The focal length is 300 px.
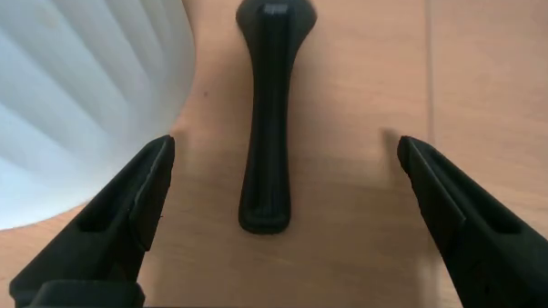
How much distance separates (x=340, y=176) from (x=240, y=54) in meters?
0.088

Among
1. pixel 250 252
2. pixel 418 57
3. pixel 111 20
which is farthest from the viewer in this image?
pixel 418 57

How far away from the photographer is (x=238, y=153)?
14.5 cm

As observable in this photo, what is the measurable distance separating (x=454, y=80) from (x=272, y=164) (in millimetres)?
115

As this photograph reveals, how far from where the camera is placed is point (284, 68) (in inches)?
5.93

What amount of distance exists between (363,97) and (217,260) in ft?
0.363

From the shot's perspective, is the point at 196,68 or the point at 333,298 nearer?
the point at 333,298

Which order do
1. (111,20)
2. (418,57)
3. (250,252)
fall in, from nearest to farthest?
(111,20) < (250,252) < (418,57)

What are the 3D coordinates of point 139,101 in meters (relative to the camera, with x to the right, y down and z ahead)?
(-0.057, -0.022, 0.124)

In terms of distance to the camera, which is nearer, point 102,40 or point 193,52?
point 102,40

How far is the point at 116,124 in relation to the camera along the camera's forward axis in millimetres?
118

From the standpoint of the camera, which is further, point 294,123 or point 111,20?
point 294,123

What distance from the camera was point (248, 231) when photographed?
13.0cm

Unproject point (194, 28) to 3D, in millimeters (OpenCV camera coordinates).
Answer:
(-47, -74, 173)

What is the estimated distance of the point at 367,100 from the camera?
0.528ft

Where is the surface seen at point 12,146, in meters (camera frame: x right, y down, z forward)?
(-0.081, -0.002, 0.090)

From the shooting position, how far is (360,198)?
138mm

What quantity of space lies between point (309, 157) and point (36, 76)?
108 mm

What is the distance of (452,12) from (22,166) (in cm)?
23.9

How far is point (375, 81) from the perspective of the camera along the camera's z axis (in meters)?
0.166

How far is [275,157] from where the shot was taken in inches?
5.39

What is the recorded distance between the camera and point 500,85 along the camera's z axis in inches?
6.47

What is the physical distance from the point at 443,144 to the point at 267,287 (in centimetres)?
10.9
